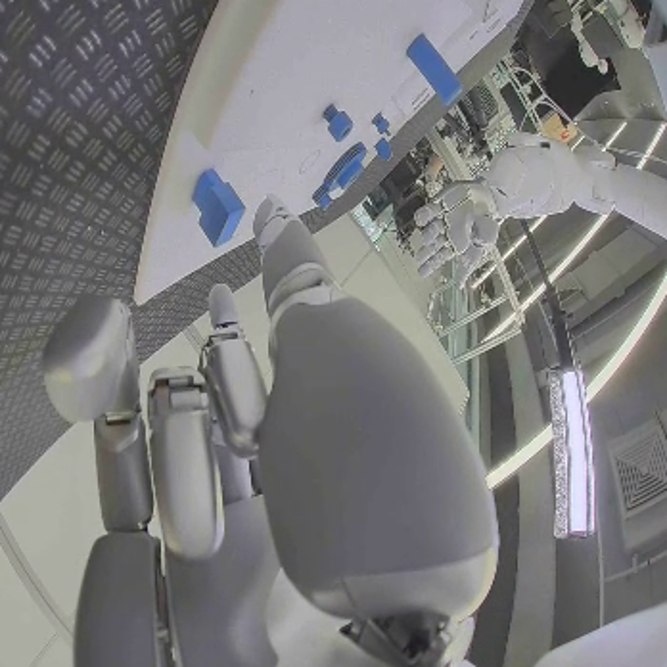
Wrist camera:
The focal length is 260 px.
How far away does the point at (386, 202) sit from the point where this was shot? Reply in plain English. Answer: It's about 2.095 meters away.
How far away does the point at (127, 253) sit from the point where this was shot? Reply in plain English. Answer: It's about 0.108 meters away.
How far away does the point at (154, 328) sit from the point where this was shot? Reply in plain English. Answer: It's about 0.219 meters away.
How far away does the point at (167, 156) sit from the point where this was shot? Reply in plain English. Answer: It's about 0.082 meters away.
